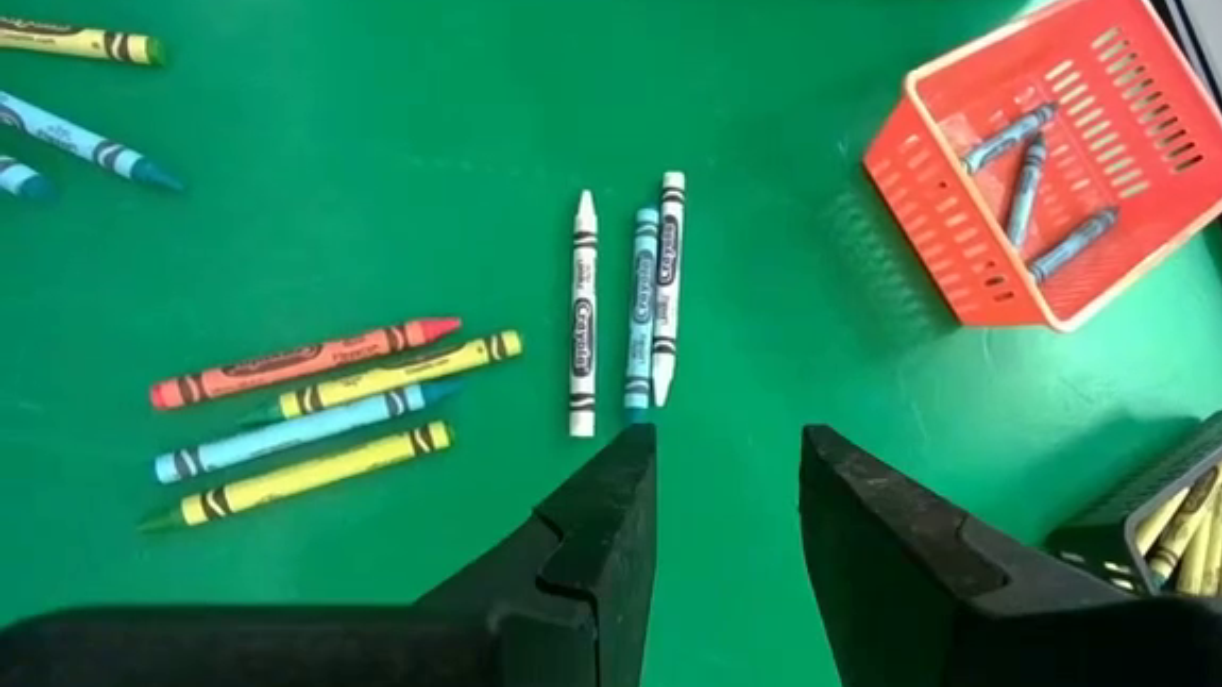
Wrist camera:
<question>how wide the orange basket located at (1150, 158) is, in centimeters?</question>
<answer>About 15.0 centimeters across.</answer>
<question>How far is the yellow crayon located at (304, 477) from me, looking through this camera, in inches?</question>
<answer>Maybe 8.3 inches.</answer>
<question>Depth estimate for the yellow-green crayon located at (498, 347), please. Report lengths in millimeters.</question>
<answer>239 millimeters, roughly.</answer>
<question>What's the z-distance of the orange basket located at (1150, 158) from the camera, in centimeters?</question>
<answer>Estimated at 33.0 centimeters.</answer>
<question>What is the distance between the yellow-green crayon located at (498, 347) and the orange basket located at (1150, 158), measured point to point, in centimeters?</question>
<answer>Just about 31.7 centimeters.</answer>
